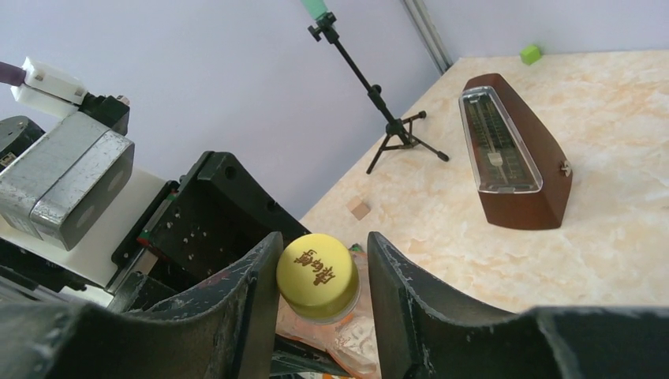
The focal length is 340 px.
Question: A mislabeled point sits on the metronome although it was supposed to mark the yellow cap seen at 316,270. Is the mistake an offset to the right or left?
1) left
2) right
Answer: 2)

Question: I want to add a text label beside the metronome on its side facing the gripper. Should it go to the left or right of the metronome?
1) right
2) left
Answer: 2)

Question: A rangefinder aimed at the metronome accidentally measured the yellow cap seen at 316,270 instead. Is the resulting reading for the metronome too high or too low?
1) too high
2) too low
Answer: 2)

